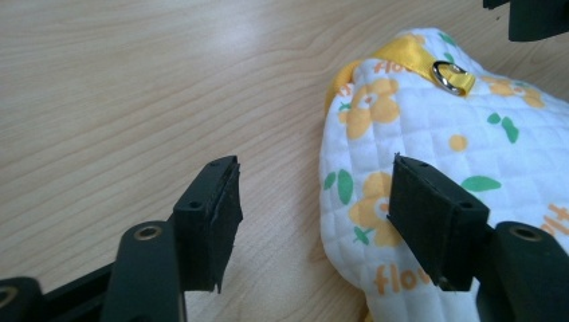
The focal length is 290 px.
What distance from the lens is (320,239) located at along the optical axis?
0.491ft

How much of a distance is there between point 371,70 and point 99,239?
0.150m

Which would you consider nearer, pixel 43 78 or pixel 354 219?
pixel 354 219

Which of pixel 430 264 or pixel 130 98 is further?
pixel 130 98

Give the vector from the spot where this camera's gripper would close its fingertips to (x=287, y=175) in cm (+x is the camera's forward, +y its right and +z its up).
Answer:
(5.4, -0.8, 0.0)

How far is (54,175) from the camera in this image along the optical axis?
0.150 metres

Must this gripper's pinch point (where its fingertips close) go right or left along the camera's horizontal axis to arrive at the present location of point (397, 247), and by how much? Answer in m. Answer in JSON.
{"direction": "right", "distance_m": 0.026}

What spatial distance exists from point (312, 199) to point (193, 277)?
9.6 cm

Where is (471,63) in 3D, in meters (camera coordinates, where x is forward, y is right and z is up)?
(0.147, 0.095, 0.050)

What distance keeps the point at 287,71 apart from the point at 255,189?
0.097 metres

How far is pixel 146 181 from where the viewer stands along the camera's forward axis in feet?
0.505

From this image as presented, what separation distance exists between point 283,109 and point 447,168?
0.358 ft

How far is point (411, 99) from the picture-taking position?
0.124m

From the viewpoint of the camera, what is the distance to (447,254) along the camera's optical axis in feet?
0.227

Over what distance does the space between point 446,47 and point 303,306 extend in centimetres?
14.4

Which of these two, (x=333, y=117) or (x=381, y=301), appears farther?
(x=333, y=117)

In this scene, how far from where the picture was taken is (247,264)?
0.456ft

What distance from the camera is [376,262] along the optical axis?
0.310 ft

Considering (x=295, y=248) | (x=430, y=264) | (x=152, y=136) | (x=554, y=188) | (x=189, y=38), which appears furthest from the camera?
(x=189, y=38)

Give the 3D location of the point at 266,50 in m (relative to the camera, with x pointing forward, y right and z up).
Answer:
(0.220, -0.014, 0.084)

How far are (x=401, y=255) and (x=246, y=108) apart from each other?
5.22 inches

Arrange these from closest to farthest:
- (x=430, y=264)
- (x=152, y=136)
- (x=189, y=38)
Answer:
(x=430, y=264) → (x=152, y=136) → (x=189, y=38)

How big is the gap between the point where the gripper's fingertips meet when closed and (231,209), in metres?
0.035

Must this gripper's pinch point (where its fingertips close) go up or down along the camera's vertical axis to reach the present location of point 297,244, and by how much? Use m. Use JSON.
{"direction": "down", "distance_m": 0.035}

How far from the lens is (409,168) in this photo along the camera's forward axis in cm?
8.5

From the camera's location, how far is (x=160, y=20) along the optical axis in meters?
0.223

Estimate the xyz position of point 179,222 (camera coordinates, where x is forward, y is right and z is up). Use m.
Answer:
(0.069, -0.025, -0.014)
